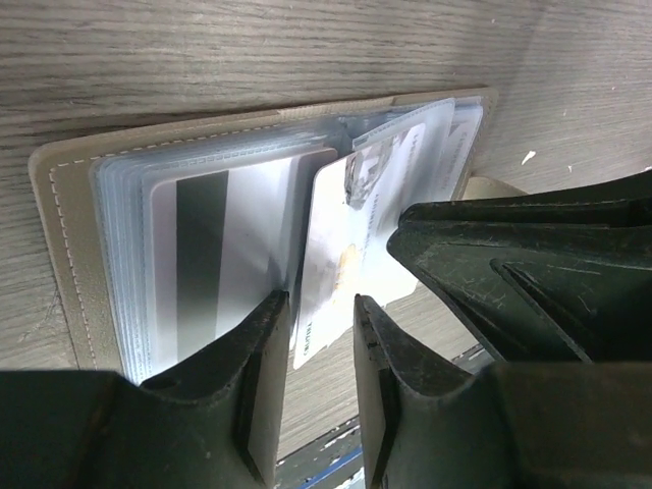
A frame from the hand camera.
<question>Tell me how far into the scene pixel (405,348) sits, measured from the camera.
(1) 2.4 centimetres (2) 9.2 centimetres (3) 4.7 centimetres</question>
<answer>2</answer>
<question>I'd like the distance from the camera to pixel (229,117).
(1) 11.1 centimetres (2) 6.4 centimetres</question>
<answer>1</answer>
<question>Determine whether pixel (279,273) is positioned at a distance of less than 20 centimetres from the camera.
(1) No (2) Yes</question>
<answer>2</answer>
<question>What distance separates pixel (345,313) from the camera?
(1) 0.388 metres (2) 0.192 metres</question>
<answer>2</answer>
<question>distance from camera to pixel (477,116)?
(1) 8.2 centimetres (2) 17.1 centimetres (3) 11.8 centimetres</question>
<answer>2</answer>
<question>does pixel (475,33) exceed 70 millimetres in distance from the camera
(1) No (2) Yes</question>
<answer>2</answer>
